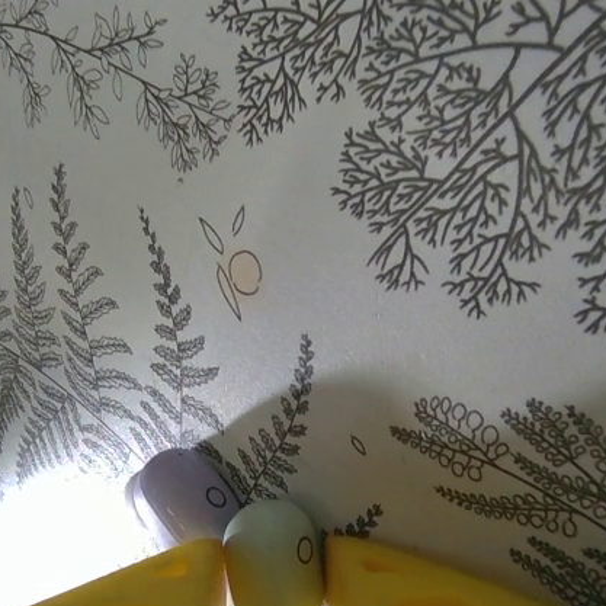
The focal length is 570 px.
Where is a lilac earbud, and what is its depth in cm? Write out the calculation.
Location: (182, 491)
Opposite edges: (150, 531), (219, 467)
Size in pixels = √((219 − 150)² + (531 − 467)²) = 94 px
Actual size ≈ 1.7 cm
Depth = focal length × actual size / size in pixels = 570 × 1.7 / 94 = 10.3 cm
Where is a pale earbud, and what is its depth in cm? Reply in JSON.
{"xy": [272, 566], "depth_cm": 8.6}
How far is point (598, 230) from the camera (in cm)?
6.2
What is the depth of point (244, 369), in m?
0.10
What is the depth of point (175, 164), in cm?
10.1
